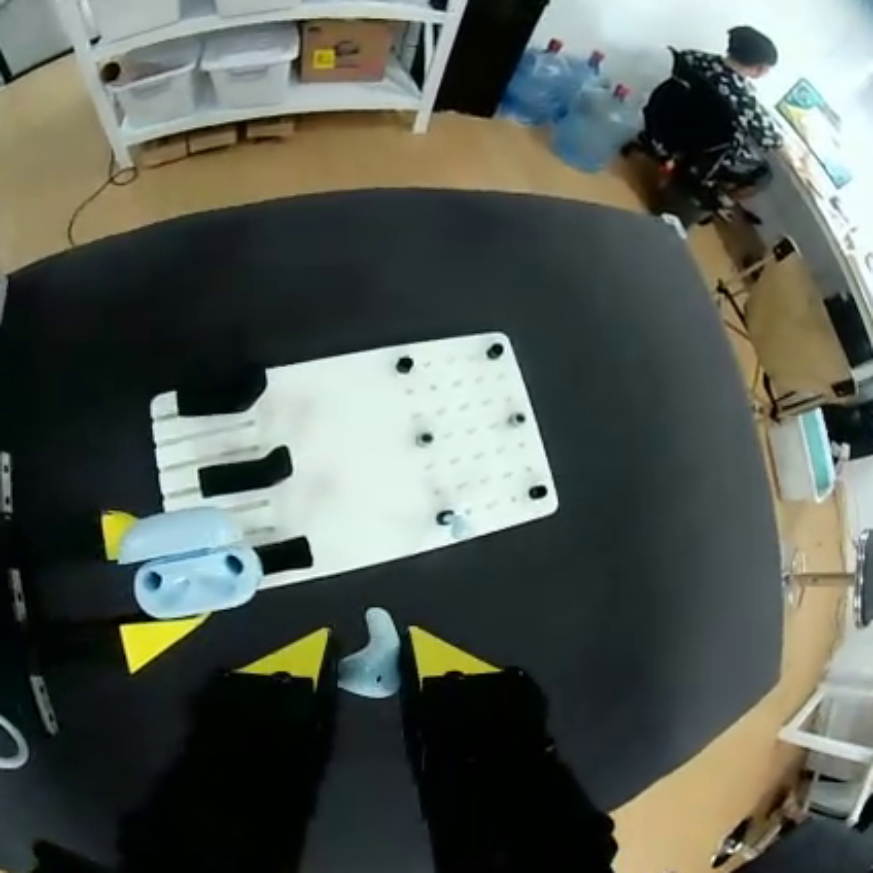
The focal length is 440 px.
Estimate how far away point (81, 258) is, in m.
0.312
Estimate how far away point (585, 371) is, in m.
0.370
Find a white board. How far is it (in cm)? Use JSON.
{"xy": [351, 451], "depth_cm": 31.7}
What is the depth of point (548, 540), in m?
0.339
